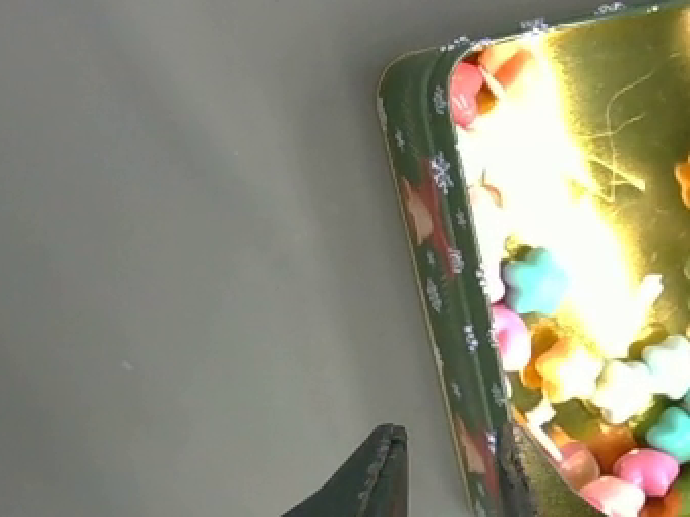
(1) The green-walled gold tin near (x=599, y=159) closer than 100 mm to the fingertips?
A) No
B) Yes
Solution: A
